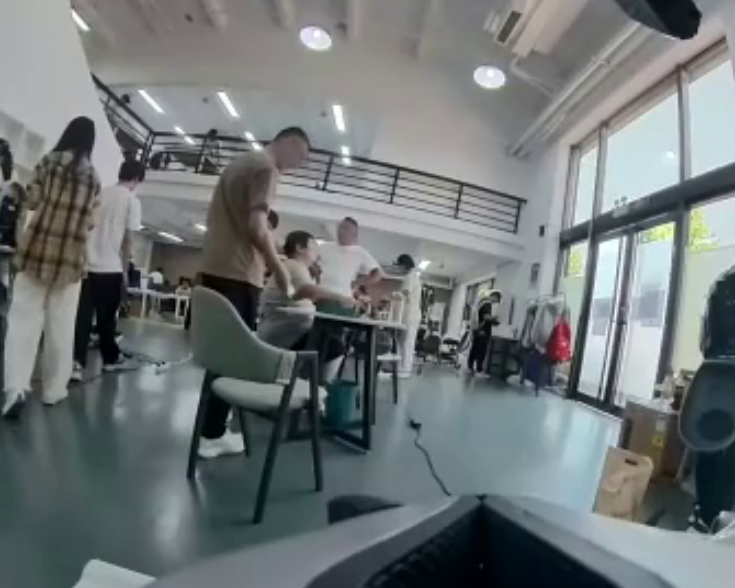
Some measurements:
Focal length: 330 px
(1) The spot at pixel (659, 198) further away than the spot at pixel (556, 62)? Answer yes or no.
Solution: no
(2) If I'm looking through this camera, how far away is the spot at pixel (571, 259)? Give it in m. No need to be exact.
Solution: approx. 4.7m
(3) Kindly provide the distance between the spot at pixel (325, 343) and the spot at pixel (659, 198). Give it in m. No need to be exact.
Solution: approx. 3.8m
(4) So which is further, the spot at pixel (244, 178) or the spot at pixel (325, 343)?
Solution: the spot at pixel (325, 343)
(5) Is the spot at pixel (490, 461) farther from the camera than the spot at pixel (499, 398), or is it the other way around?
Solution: the spot at pixel (499, 398)
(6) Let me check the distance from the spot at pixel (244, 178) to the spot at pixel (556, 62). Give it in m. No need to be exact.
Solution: approx. 5.5m
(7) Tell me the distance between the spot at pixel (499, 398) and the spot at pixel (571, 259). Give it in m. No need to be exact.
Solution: approx. 2.7m
